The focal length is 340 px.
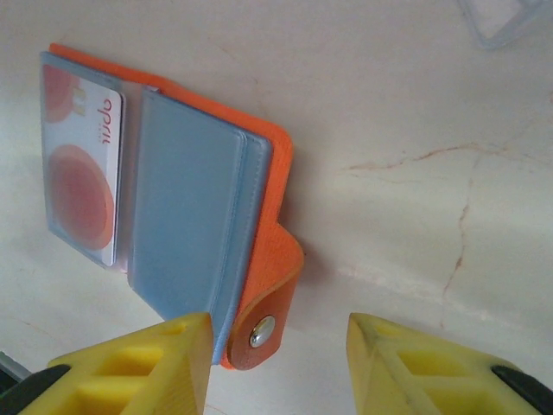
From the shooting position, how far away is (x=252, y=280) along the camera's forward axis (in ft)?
0.385

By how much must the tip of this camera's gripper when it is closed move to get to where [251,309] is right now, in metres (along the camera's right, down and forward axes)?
(-0.009, -0.002, 0.013)

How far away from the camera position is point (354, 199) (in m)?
0.114

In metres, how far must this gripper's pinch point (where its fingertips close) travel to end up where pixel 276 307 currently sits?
0.019

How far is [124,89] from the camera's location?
0.133 meters

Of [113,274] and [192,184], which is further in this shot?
[113,274]

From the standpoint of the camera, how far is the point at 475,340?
4.21 inches

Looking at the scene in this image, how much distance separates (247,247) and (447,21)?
0.285 ft

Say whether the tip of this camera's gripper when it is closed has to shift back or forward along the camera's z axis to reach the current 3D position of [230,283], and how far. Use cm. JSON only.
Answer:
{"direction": "forward", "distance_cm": 2.6}

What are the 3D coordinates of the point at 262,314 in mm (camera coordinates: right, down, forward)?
(-4, 35, 111)

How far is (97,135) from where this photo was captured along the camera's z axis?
0.144 metres

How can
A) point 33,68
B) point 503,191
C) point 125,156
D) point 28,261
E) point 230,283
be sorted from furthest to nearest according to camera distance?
point 28,261, point 33,68, point 125,156, point 230,283, point 503,191

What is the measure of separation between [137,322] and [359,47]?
178mm

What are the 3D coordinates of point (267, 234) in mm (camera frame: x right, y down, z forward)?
(-2, 9, 112)

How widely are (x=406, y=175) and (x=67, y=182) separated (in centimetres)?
15.5

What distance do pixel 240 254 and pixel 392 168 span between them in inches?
2.23

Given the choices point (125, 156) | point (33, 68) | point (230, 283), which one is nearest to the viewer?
point (230, 283)

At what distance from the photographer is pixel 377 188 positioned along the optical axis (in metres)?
0.109

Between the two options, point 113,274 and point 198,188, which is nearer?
point 198,188

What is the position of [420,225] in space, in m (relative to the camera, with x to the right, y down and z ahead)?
(0.045, 0.006, 0.106)

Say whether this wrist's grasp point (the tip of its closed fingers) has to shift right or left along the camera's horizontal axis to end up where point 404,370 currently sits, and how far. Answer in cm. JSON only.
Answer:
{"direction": "right", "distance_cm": 2.3}

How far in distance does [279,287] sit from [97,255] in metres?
0.110

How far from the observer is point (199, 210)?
122mm

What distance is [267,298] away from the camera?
0.355 ft

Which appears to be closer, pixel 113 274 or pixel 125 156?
pixel 125 156

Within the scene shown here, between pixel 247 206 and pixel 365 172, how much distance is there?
0.040 meters

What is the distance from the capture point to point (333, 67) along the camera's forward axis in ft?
0.347
